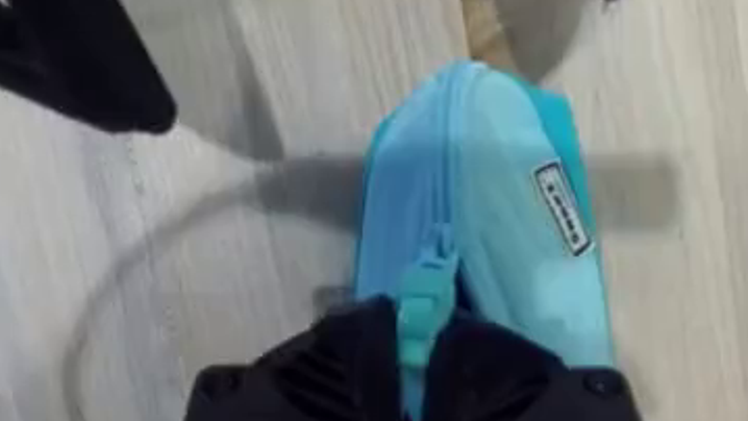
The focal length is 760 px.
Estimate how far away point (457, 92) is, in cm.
23.6
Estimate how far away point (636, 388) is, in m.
0.319
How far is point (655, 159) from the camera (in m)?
0.306
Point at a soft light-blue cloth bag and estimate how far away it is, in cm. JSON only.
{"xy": [484, 219], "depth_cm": 22.4}
